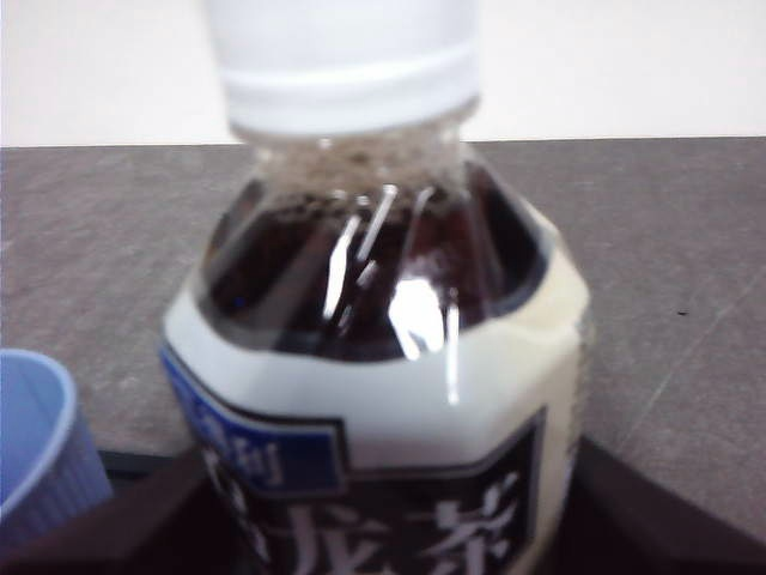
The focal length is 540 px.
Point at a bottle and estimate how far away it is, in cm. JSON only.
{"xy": [374, 352], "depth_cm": 4.6}
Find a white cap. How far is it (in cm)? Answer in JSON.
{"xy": [309, 66], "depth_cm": 5.6}
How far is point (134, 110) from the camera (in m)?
0.588
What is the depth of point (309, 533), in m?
0.062
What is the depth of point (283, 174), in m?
0.065
